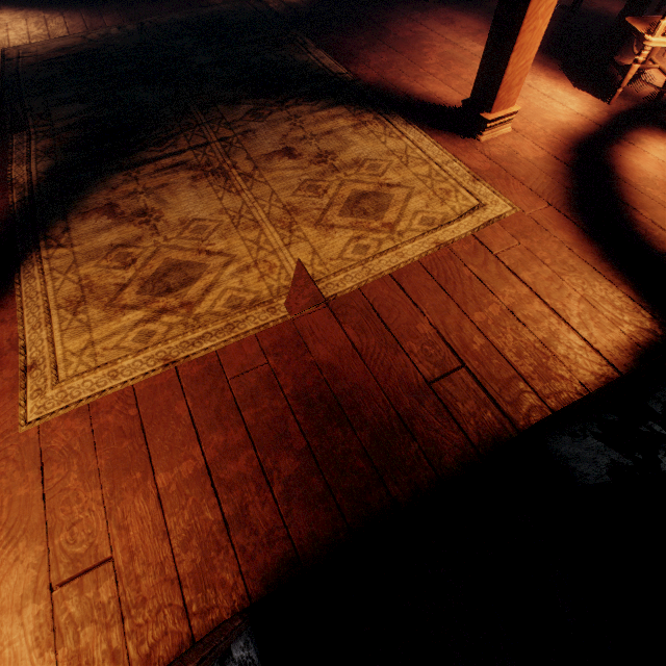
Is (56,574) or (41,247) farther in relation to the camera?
(41,247)

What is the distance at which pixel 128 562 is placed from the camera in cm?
148

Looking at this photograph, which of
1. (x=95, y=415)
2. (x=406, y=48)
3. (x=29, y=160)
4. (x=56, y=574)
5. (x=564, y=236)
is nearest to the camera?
(x=56, y=574)

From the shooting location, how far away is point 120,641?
1349 millimetres

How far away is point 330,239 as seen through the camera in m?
2.43

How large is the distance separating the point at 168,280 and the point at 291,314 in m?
0.91

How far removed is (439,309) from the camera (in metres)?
2.13

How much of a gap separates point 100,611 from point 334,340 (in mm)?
1622

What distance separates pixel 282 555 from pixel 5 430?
5.38ft

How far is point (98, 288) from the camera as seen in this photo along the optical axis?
2242 mm

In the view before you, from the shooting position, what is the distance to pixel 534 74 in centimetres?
367

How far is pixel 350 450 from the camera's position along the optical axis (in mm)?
1706

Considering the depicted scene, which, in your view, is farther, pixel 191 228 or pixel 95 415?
pixel 191 228

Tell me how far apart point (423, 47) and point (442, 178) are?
2.60 metres

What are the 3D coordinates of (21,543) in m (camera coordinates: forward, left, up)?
(1.53, 1.43, -0.97)

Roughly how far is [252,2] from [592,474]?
6897 mm

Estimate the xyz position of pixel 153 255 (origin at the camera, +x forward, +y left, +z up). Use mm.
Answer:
(2383, 1284, 555)

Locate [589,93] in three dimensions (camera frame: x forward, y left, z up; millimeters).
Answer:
(3447, -2655, 2483)

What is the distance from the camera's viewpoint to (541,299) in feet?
7.06

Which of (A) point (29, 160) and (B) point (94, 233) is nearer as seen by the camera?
(B) point (94, 233)

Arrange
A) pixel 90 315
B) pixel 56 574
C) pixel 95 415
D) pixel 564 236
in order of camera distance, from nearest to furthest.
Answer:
pixel 56 574 → pixel 95 415 → pixel 90 315 → pixel 564 236

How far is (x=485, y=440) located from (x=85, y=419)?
2.14 meters

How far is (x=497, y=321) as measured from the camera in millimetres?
2076
